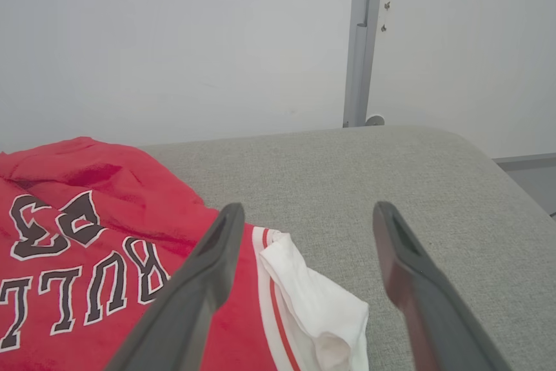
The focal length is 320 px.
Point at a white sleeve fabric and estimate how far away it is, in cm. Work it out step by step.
Position in the image: (329, 311)
Opposite edges: (296, 323), (351, 294)
Span in the image = √((351 - 296)² + (323 - 294)²) = 62 px
True span ≈ 4.4 cm
Distance from the camera = focal length × true span / span in the image = 320 × 4.4 / 62 = 22.7 cm
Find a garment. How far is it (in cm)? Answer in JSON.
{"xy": [42, 237], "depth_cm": 27.2}
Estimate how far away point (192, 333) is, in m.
0.070
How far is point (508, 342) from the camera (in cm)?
21.9
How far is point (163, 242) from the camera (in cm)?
26.3
